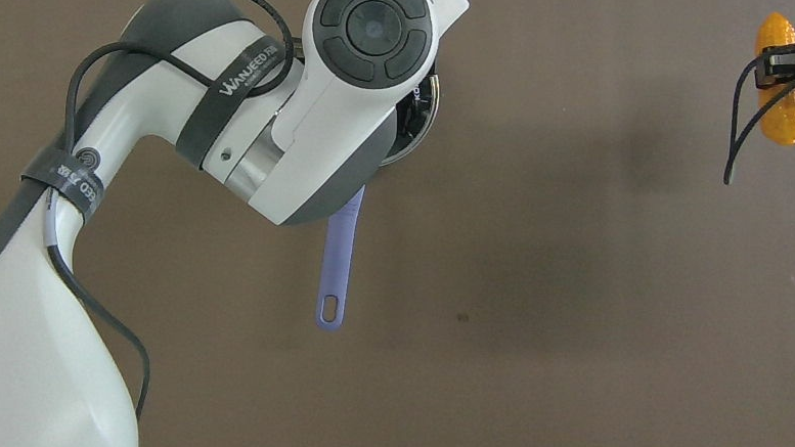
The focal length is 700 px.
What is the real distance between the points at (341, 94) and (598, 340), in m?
0.61
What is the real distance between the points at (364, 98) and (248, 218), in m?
0.49
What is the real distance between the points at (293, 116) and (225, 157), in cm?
5.4
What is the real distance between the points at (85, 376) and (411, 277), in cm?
54.3
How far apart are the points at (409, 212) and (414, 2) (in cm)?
49.3
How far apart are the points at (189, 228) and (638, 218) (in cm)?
55.3
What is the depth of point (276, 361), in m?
0.84
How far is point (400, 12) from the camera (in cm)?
40.3
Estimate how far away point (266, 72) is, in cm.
43.9
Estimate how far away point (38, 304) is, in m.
0.37
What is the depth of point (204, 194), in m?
0.86
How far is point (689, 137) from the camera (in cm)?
88.7
